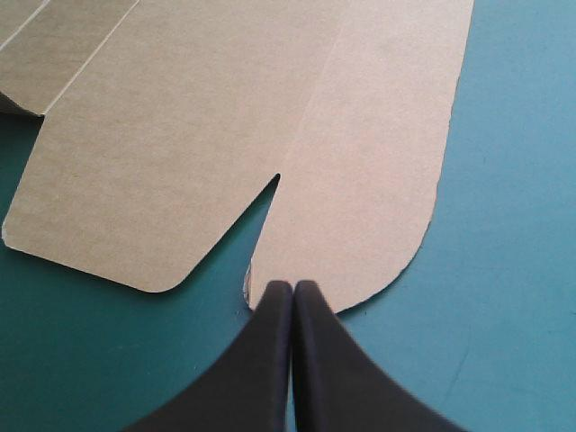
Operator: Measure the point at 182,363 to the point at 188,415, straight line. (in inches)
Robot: They're about 7.4 in apart.
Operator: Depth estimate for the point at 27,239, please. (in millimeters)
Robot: The point at 27,239 sits about 276 mm away.
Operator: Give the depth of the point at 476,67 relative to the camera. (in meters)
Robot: 0.345 m or so.
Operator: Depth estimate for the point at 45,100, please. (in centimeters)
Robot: Maybe 33.9 cm.
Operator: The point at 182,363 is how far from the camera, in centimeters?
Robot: About 23.5 cm from the camera.
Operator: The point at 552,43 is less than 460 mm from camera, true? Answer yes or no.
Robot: yes
